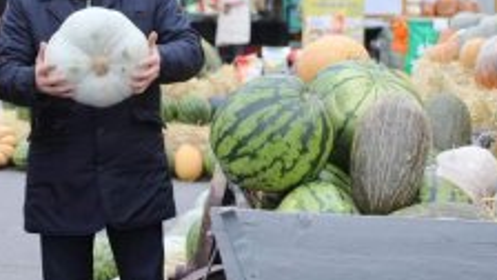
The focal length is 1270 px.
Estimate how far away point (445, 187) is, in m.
4.320
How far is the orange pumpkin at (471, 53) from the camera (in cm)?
882.8
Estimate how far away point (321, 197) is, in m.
4.129
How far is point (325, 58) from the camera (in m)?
6.852
